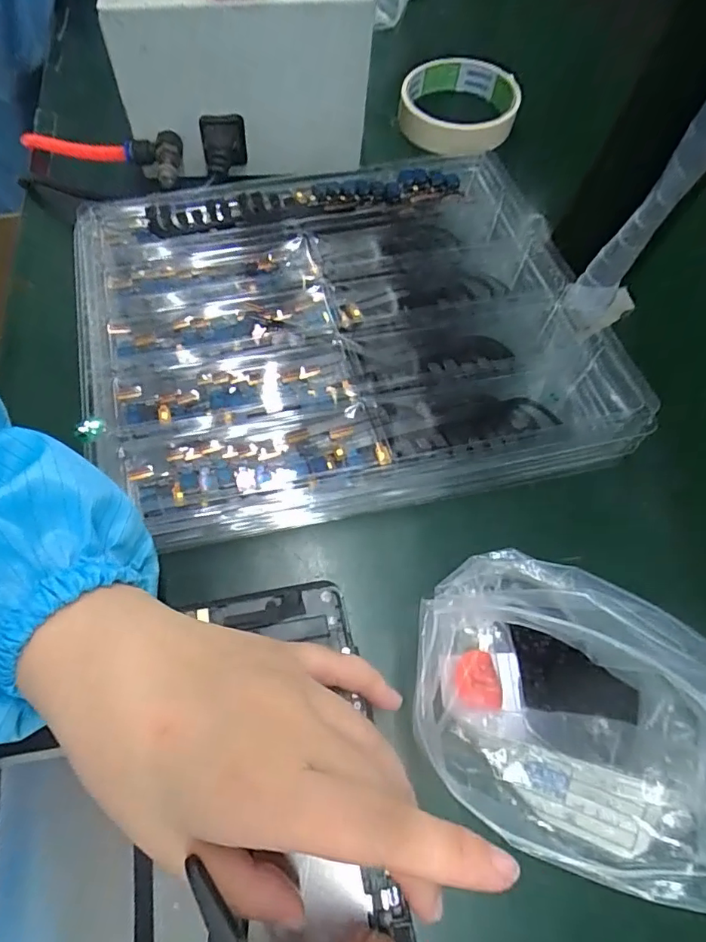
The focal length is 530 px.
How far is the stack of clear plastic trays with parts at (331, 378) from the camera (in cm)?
30.4
